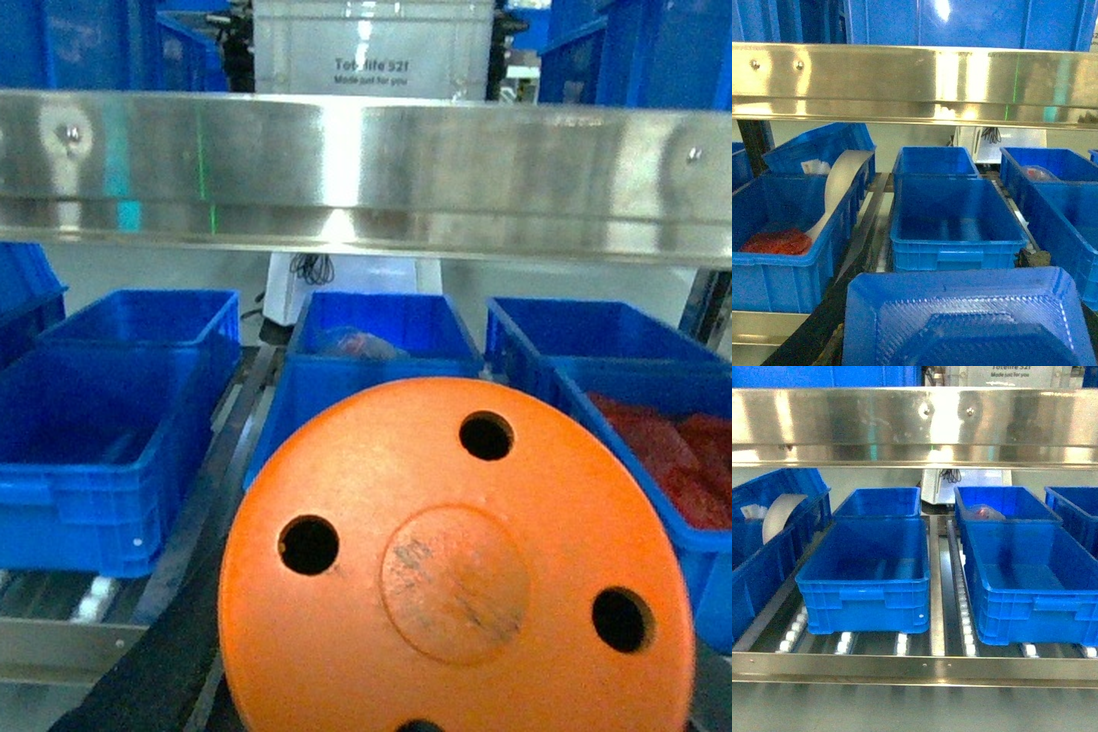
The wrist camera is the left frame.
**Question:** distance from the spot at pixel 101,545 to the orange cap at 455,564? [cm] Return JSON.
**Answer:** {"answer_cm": 75.7}

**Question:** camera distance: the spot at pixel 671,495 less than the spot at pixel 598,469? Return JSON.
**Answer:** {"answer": false}

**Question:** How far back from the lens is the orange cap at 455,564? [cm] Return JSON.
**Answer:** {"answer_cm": 7.1}

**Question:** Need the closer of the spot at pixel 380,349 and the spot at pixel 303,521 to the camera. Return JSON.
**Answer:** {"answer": "spot at pixel 303,521"}

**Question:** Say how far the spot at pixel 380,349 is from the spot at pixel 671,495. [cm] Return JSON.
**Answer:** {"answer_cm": 63.6}

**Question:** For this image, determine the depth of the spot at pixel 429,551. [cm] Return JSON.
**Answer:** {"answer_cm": 7.1}

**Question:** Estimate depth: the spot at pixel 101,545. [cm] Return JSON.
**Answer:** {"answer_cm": 72.3}

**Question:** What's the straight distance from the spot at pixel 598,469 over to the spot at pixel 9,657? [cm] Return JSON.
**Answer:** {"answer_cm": 80.3}

